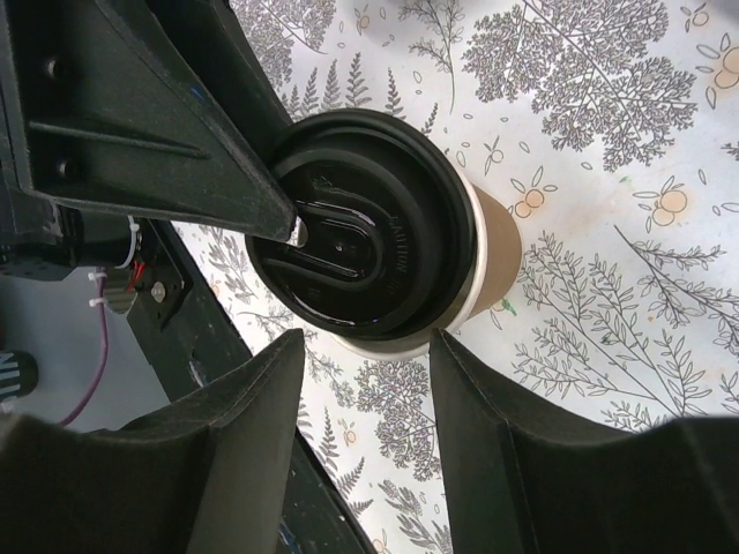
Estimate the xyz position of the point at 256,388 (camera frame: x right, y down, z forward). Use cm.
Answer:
(-2.3, 2.2, 9.4)

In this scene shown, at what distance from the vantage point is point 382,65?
28.5 cm

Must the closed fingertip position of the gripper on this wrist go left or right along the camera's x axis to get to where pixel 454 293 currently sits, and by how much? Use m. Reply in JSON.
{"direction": "right", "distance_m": 0.030}

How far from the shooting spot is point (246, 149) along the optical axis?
0.14 metres

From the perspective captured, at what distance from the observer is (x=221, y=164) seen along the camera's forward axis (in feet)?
0.47

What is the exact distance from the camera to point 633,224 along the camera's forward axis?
0.21m

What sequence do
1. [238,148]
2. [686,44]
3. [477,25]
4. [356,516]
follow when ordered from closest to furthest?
[238,148], [686,44], [477,25], [356,516]

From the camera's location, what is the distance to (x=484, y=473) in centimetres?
7.7

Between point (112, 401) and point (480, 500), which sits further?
point (112, 401)

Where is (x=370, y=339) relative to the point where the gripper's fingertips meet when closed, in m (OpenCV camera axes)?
(0.001, 0.003, 0.027)

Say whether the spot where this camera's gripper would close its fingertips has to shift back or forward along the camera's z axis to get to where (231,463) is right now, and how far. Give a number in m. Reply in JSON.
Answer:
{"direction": "back", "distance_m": 0.077}

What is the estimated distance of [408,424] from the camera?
0.28 metres

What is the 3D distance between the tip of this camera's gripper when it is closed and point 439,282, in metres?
0.03

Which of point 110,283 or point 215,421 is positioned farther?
point 110,283

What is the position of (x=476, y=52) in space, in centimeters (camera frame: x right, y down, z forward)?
(5.9, -12.7, 24.9)

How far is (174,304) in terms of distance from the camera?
1.380 ft

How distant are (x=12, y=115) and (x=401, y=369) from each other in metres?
0.22

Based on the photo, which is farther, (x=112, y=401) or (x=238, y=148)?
(x=112, y=401)

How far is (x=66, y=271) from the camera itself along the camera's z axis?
1.287 ft

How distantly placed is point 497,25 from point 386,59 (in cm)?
7.1

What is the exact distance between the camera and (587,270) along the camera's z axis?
0.726ft

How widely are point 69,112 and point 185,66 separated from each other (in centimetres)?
4.0

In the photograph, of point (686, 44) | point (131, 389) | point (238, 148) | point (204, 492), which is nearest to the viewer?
point (204, 492)

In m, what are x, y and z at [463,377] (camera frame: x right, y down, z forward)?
(0.021, 0.021, 0.100)

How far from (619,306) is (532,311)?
0.133ft

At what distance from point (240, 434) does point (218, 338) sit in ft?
1.10

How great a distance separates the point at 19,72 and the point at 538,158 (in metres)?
0.21
